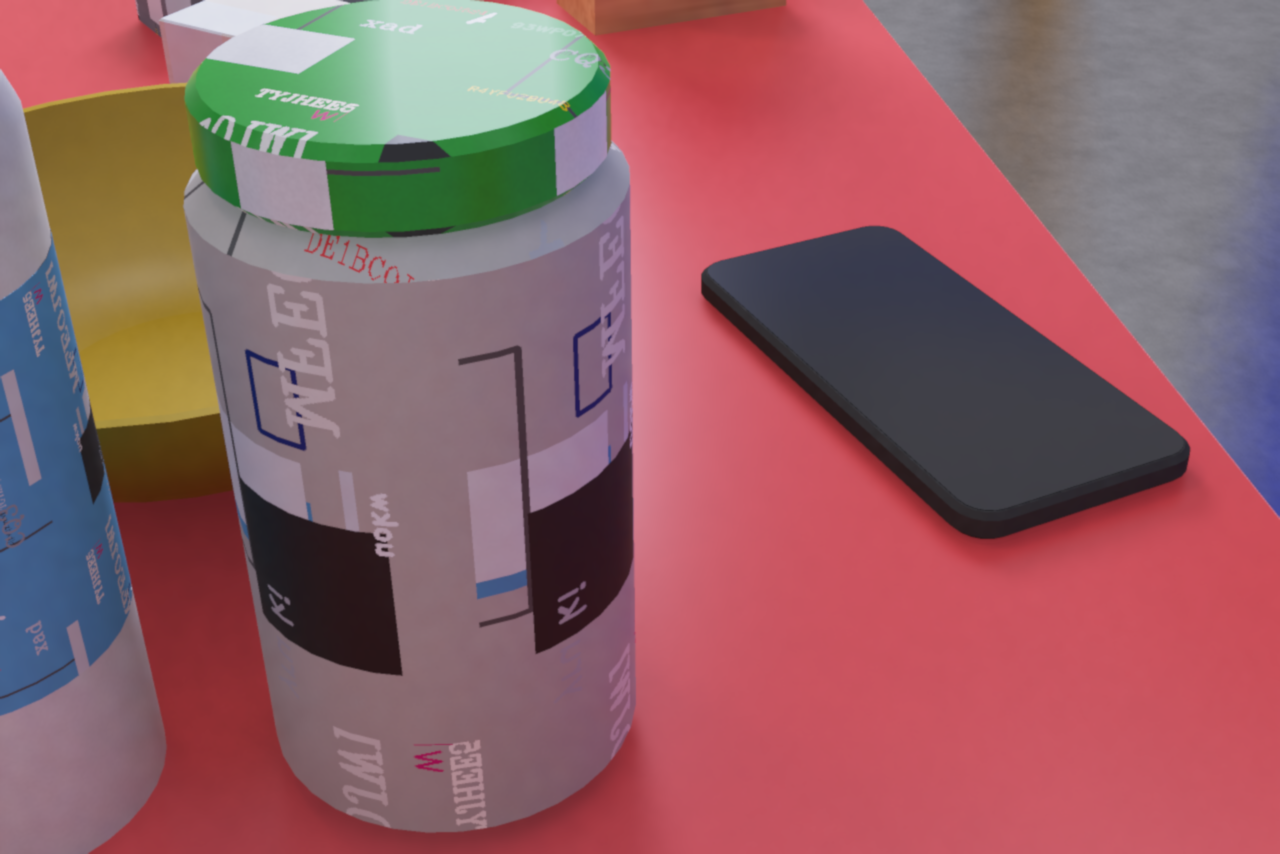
Estimate how far the jar at [425, 397] lies from the phone at [944, 381] in the physical scene.
A. 21.5 cm B. 13.9 cm
A. 21.5 cm
Which is more close to camera, pixel [361, 3] or the phone at [944, 381]?
A. the phone at [944, 381] B. pixel [361, 3]
B. pixel [361, 3]
Kindly provide the distance between pixel [361, 3] and pixel [519, 489].
A. 9.1 cm B. 17.8 cm
A. 9.1 cm
What depth would a depth sensor at the camera report for pixel [519, 489]?
A. 18.7 cm B. 26.8 cm C. 9.1 cm D. 13.1 cm
B. 26.8 cm
If I'm looking through this camera, how far away is pixel [116, 169]?
A. 49.3 cm B. 240.3 cm C. 83.6 cm D. 141.7 cm
A. 49.3 cm
Given 30 cm, is pixel [812, 203] nearer the camera than that?
A. No B. Yes
A. No
the jar at [425, 397] further from lens than pixel [1242, 675]
A. No B. Yes
A. No
Taking depth into account, what's the distance between pixel [1199, 371] and pixel [812, 203]?
A. 161.1 cm B. 336.7 cm C. 77.1 cm D. 703.7 cm
A. 161.1 cm
